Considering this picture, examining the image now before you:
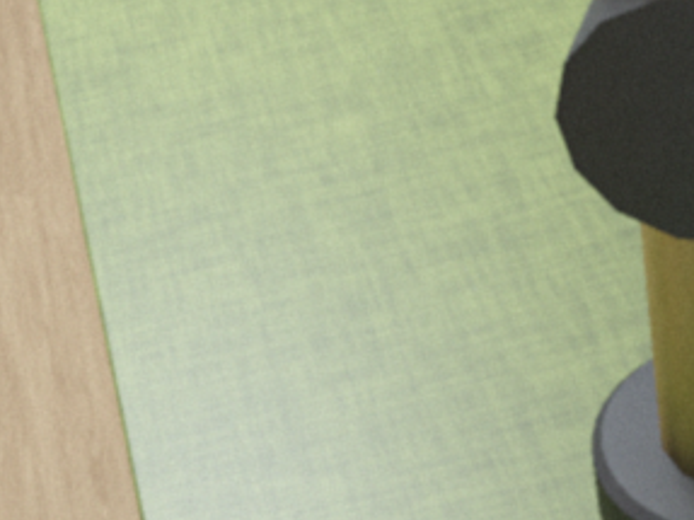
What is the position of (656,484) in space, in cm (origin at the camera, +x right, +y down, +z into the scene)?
(10.6, 7.7, 76.3)

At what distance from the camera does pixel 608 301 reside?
90.0cm

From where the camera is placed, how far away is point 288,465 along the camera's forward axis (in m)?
0.850

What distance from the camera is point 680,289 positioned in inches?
27.96

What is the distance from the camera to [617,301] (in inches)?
35.39

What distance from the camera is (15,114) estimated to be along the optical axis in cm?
245.4

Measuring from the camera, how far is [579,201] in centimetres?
95.5

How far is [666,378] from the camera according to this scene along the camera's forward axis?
2.448ft

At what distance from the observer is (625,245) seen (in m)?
0.927

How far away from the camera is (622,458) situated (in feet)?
2.546
